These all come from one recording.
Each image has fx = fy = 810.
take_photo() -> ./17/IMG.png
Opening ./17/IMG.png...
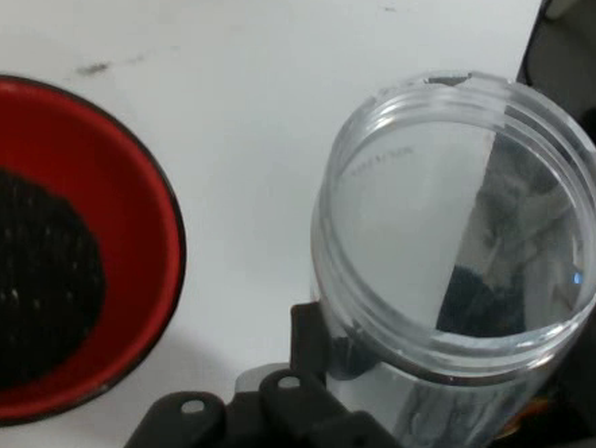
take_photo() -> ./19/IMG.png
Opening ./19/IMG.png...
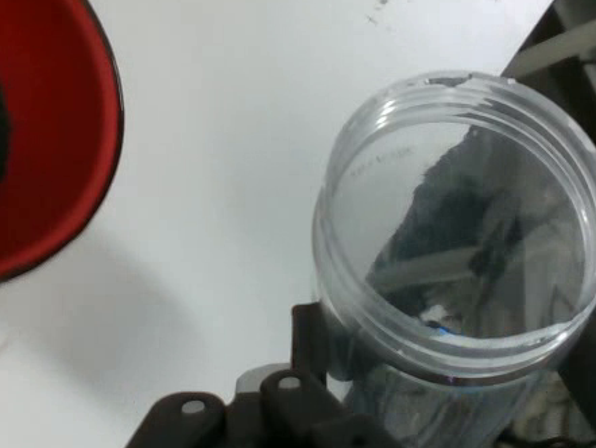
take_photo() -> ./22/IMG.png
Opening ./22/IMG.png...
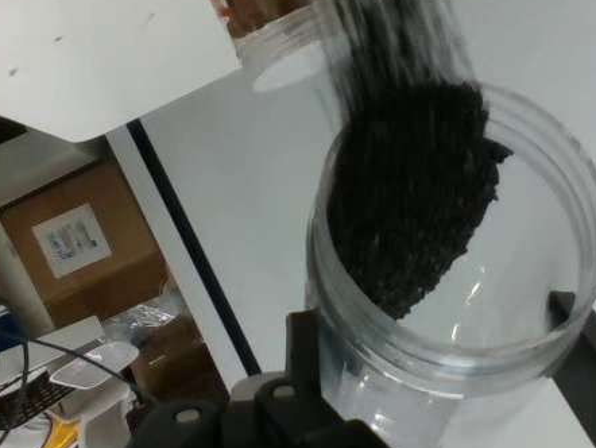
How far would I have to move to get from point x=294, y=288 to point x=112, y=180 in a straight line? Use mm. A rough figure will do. 395 millimetres
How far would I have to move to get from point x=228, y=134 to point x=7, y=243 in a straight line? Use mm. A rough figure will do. 347 millimetres
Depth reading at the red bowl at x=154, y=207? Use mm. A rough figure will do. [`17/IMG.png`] 375 millimetres
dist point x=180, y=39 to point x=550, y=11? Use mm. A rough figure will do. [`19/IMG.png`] 1097 millimetres
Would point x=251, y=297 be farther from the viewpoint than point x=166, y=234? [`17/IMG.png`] yes
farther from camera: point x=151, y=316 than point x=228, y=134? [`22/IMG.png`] yes
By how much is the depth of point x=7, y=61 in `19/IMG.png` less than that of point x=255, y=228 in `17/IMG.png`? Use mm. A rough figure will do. 102 millimetres
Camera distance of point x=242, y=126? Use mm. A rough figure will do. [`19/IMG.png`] 453 millimetres
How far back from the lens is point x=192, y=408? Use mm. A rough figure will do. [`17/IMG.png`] 138 millimetres
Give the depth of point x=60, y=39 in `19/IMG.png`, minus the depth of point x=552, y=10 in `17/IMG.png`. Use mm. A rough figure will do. -1036 millimetres
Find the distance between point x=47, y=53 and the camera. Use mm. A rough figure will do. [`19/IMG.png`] 345 millimetres
